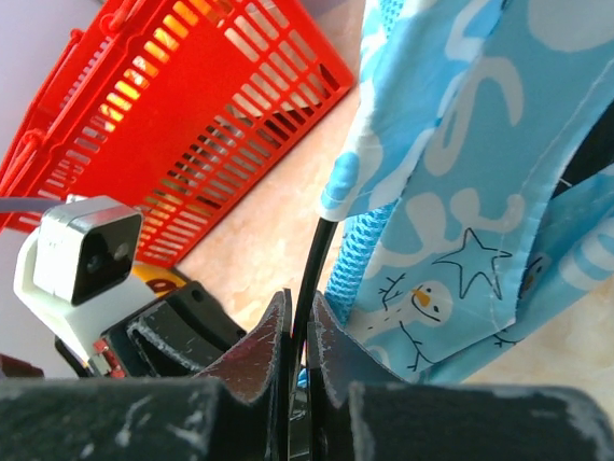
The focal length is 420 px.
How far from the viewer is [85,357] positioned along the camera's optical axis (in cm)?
18.4

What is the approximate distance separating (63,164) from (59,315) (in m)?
0.333

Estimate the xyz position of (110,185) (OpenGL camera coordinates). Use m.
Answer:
(-0.226, 0.051, -0.489)

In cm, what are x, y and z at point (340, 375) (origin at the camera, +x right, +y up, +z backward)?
(0.6, -2.7, -7.8)

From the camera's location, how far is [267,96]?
47.1cm

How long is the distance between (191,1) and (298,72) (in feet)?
0.421

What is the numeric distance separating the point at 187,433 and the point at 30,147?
1.569ft

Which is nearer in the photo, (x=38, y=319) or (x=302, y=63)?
(x=302, y=63)

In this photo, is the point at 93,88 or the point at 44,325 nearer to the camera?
the point at 93,88

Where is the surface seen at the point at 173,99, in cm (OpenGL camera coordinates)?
(-13.8, 13.5, -44.1)

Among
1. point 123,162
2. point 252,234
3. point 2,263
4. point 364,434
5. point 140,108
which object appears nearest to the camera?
point 364,434

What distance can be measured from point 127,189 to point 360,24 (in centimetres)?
36.7

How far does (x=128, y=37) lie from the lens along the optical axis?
0.381 meters

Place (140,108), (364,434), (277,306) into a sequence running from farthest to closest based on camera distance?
(140,108)
(277,306)
(364,434)

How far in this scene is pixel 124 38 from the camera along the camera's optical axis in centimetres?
37.9

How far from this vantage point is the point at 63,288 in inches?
7.31

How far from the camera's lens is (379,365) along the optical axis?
3.31 inches

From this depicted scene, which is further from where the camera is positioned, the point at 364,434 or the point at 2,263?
the point at 2,263

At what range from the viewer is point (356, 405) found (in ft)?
0.112

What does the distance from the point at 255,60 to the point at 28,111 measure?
0.430m

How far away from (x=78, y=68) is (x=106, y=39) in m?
0.065

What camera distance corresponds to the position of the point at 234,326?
8.64 inches

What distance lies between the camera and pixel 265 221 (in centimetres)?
52.0
